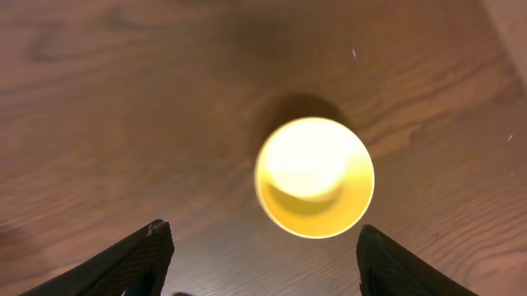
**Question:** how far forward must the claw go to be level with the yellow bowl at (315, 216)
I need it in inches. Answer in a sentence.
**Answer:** The remaining forward travel before the fingers are even with the yellow bowl at (315, 216) is 6.5 in.

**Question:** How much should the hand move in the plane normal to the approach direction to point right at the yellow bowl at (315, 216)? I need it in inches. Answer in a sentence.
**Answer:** The in-plane displacement from the gripper axis to the yellow bowl at (315, 216) amounts to 2.3 in to the right and 4.8 in down.

